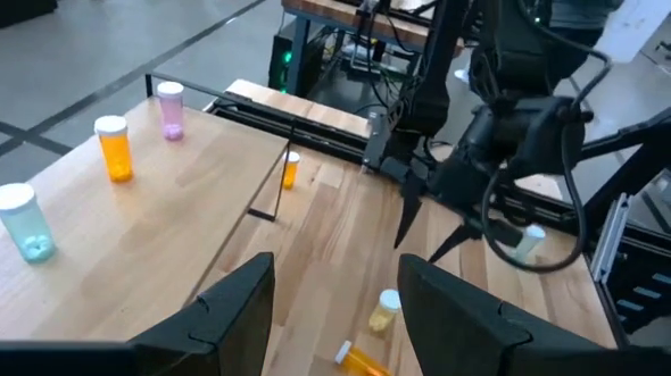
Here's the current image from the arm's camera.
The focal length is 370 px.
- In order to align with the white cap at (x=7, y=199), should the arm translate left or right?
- Easy: left.
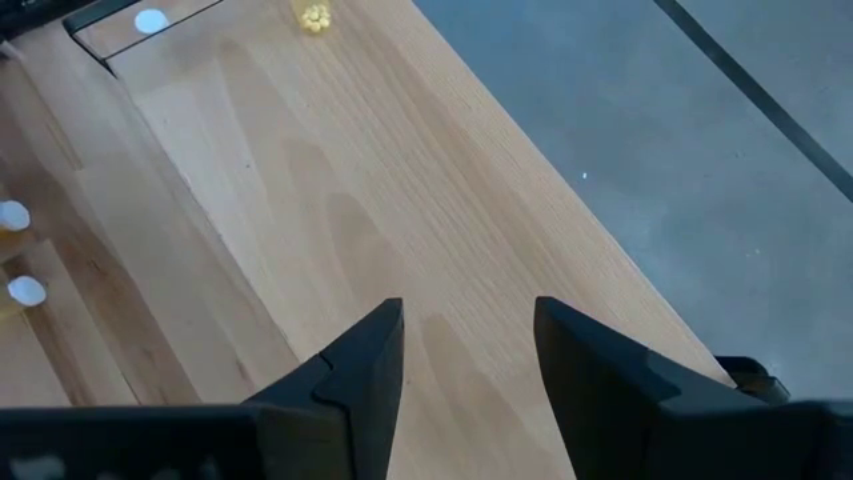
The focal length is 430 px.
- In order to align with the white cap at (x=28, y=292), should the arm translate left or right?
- Easy: left.
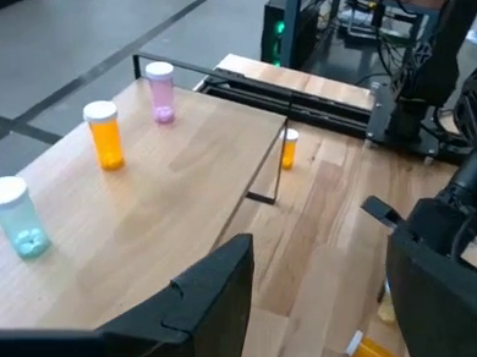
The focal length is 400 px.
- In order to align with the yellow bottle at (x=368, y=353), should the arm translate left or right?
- Easy: right.
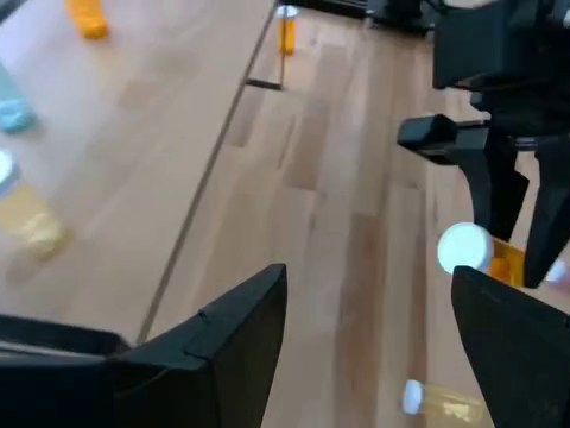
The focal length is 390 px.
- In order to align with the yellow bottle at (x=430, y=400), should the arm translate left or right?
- Easy: right.
